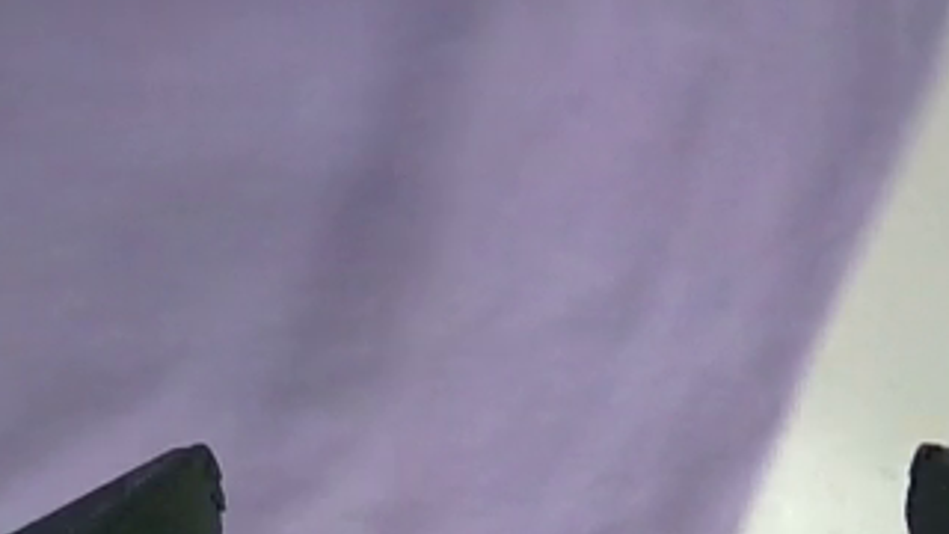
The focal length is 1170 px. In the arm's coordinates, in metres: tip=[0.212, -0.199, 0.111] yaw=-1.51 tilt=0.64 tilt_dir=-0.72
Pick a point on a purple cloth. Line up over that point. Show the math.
Purple cloth: at (366, 40)
Where the gripper would land: (326, 233)
Gap right in the image ≈ 0.010 m
Gap up in the image ≈ 0.036 m
Image right, in the arm's axes = (cos(yaw), sin(yaw)) = (cos(-1.51), sin(-1.51)) = (0.061, -0.998)
Image up, in the arm's axes = (-sin(yaw), cos(yaw)) = (0.998, 0.061)
Move = gap right * image right + gap up * image up = 0.010 * (0.061, -0.998) + 0.036 * (0.998, 0.061) = (0.037, -0.008) m
New position = tip + move = (0.212, -0.199) + (0.037, -0.008) = (0.249, -0.207) m
Distance to move = sqrt(0.037^2 + (-0.008)^2) = 0.038 m
Lined up already (within 0.02 m)? 0.038 >= 0.02, so no
